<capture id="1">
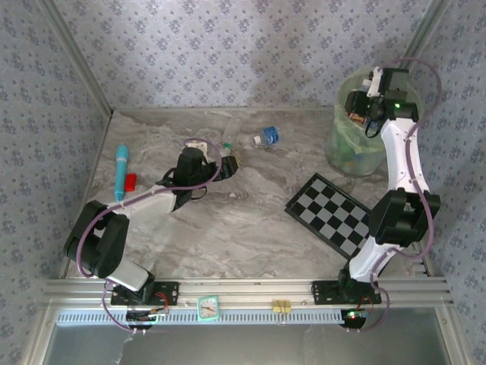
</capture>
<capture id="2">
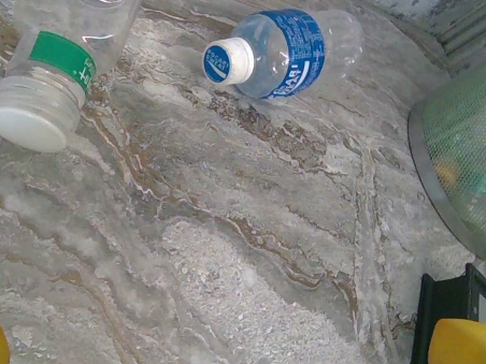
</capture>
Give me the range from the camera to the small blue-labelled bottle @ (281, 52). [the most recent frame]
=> 11.5 inches
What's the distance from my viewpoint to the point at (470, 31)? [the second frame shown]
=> 27.9 inches
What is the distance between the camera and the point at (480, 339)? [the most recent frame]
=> 3.2 inches
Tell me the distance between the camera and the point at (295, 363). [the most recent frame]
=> 10.5 inches
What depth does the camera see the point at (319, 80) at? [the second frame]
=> 13.6 inches
